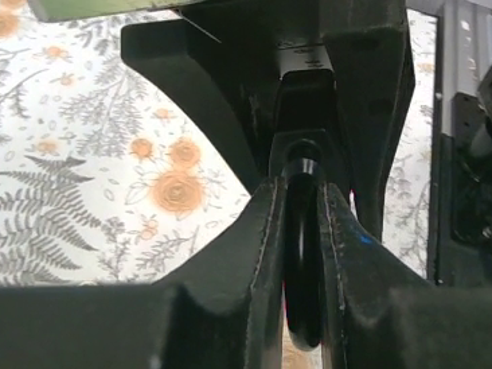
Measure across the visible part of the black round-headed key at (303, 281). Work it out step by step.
Actual span ~ 4.6 cm
Edge pixels: (303, 173), (303, 349)
Apparent span = 349 - 173 = 176 px
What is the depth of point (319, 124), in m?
0.174
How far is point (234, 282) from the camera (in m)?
0.078
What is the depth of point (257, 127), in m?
0.186
